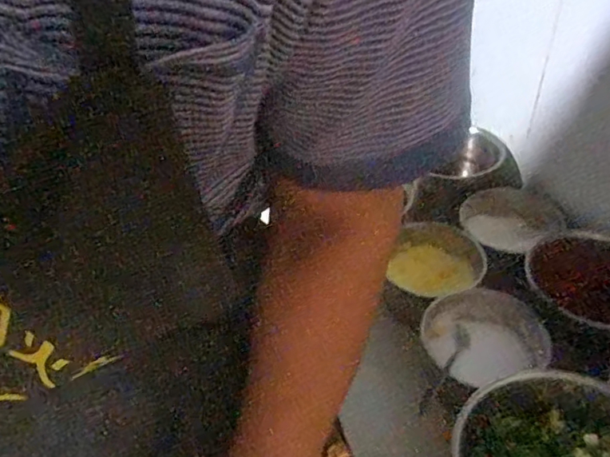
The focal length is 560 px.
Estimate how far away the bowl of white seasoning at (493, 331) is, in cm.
56.1
